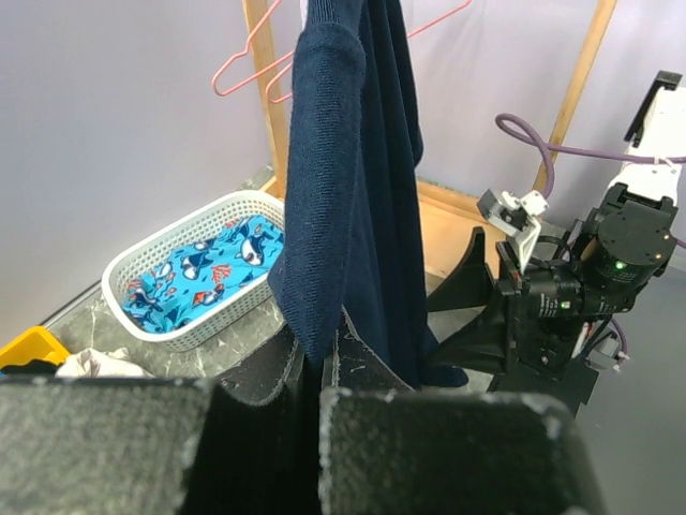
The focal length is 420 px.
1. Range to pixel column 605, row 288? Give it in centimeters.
38.6 centimeters.
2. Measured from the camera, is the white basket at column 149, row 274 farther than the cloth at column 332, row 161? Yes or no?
Yes.
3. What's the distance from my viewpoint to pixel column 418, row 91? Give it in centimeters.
91.4 centimeters.
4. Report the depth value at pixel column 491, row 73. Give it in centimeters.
79.9 centimeters.
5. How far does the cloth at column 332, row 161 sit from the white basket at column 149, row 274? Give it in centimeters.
79.3 centimeters.
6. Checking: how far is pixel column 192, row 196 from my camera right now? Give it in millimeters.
949 millimeters.
